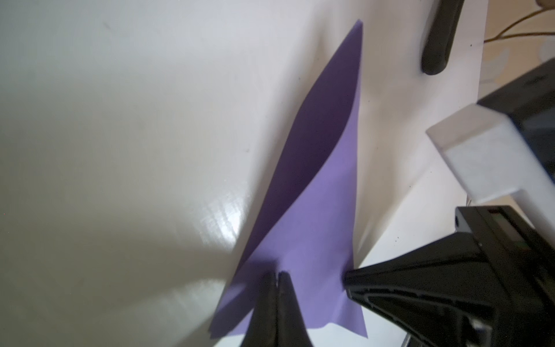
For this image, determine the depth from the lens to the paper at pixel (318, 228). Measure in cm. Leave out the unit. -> 11.0
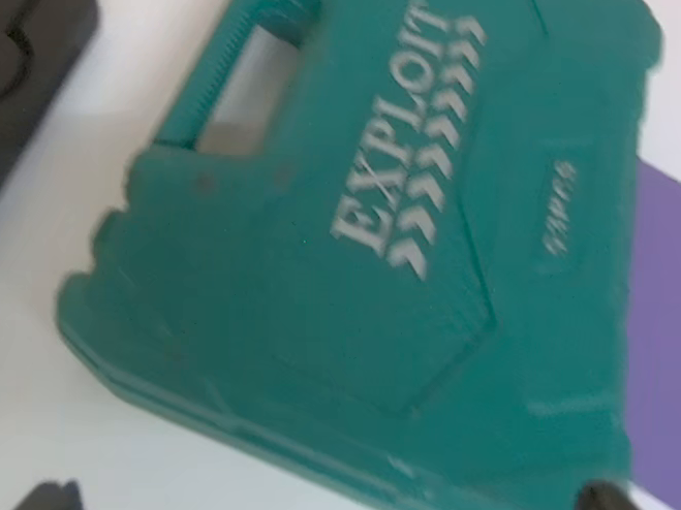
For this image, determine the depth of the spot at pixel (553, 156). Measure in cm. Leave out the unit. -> 27.2
